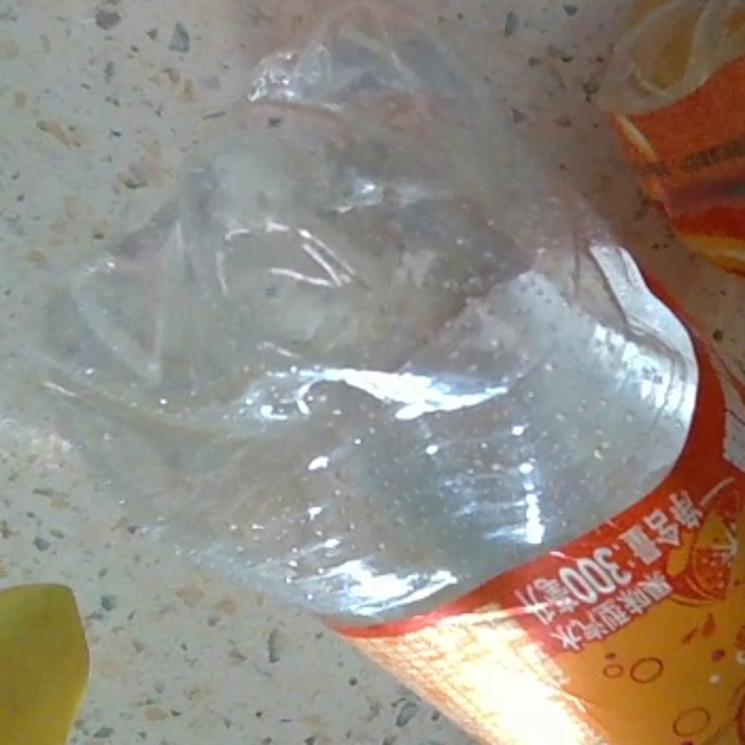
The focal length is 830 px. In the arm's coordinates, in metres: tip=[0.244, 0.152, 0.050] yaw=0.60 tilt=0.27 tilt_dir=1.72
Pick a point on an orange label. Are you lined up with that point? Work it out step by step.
Orange label: at (633, 648)
Spot straight below the gripper: (457, 624)
Gap right in the picture ~ 0.016 m
Gap up in the picture ~ 0.005 m, after correcting for the viewing angle (in raw pixels, the point is below the landing spot)
Picture right, in the arm's axes = (cos(yaw), sin(yaw)) = (cos(0.60), sin(0.60)) = (0.825, 0.565)
Picture up, in the arm's axes = (-sin(yaw), cos(yaw)) = (-0.565, 0.825)
Move = gap right * picture right + gap up * picture up = 0.016 * (0.825, 0.565) + 0.005 * (-0.565, 0.825) = (0.010, 0.013) m
New position = tip + move = (0.244, 0.152) + (0.010, 0.013) = (0.254, 0.165) m
Length of the move = sqrt(0.010**2 + 0.013**2) = 0.016 m
Lined up (within 0.02 m)? 0.016 < 0.02, so yes
